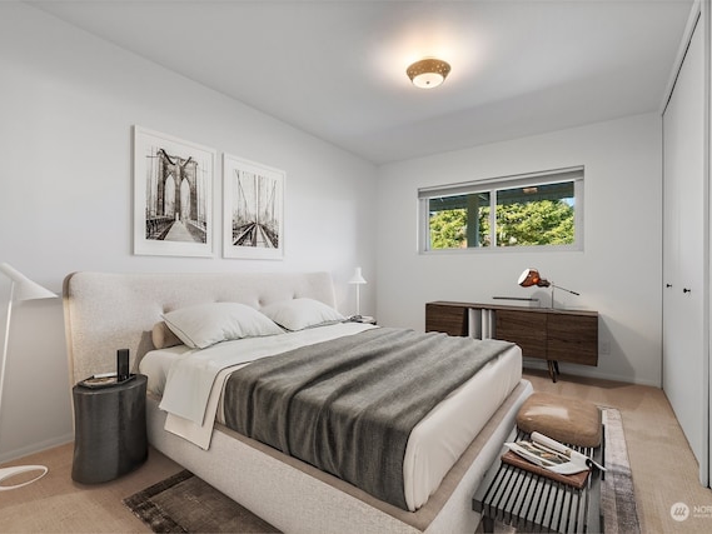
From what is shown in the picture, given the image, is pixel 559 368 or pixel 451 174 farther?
pixel 451 174

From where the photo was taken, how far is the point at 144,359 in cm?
223

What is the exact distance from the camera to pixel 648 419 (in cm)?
249

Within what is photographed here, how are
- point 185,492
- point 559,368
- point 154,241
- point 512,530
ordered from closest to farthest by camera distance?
point 512,530 → point 185,492 → point 154,241 → point 559,368

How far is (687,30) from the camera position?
206 centimetres

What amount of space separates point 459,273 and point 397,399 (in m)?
3.17

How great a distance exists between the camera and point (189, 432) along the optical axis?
178cm

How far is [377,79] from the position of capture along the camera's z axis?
107 inches

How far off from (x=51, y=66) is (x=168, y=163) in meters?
0.79

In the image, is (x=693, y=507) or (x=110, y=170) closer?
(x=693, y=507)

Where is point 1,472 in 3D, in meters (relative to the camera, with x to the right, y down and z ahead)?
(-1.83, 1.06, 1.83)

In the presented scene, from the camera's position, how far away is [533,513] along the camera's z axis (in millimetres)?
1172

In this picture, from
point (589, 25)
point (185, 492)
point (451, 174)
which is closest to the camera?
point (185, 492)

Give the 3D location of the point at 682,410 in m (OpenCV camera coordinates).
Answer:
(2.21, 0.97, 2.29)

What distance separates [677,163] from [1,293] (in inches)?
177

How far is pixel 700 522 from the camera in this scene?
149cm

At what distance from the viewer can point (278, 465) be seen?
140cm

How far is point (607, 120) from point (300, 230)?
3344 millimetres

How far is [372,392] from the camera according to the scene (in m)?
1.48

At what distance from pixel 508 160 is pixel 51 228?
4180 mm

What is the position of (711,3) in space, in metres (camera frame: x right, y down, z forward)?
(1.84, -1.37, 1.75)

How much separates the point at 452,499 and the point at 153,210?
2.59m

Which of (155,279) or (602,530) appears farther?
(155,279)
